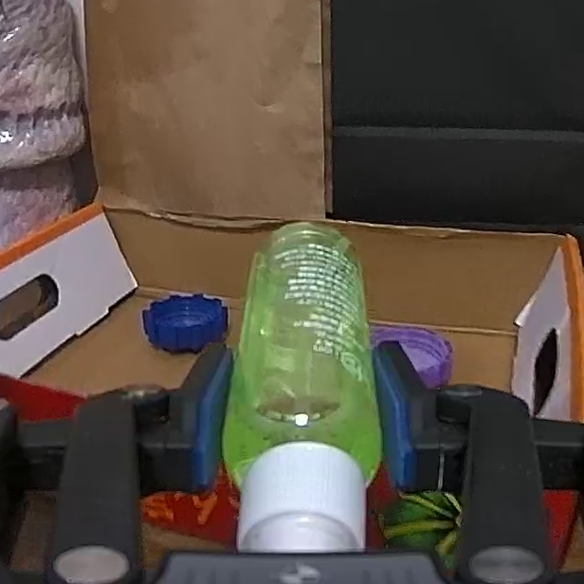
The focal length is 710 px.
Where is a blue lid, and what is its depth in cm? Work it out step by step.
Location: (176, 322)
Endpoints: (142, 322), (227, 322)
Apparent span = 227 - 142 = 85 px
Real span ~ 5.3 cm
Depth = focal length * real span / apparent span = 710 * 5.3 / 85 = 44.3 cm
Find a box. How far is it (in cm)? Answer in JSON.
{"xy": [508, 297], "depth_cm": 43.1}
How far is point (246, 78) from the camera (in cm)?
51.7
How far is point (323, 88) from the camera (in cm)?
52.4
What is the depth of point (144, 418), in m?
0.097
